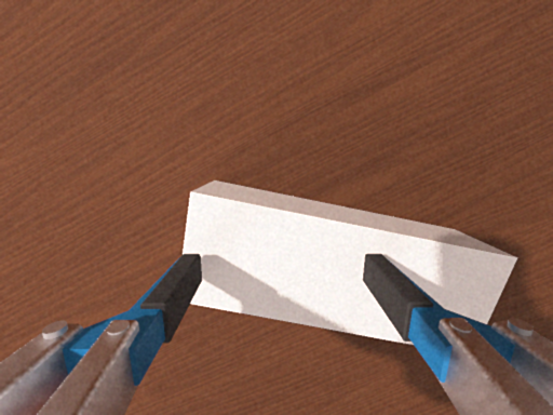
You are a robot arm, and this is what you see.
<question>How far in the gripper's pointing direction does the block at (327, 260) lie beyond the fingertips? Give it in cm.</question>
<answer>0.6 cm</answer>
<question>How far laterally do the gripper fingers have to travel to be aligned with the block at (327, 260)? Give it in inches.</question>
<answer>Right 0.8 in</answer>
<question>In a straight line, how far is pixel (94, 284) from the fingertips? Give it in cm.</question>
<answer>13.7 cm</answer>
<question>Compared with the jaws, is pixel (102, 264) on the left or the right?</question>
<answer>Left</answer>
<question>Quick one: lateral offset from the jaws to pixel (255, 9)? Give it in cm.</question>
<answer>Left 1.3 cm</answer>
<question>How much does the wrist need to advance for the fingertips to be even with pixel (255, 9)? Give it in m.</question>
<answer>0.049 m</answer>
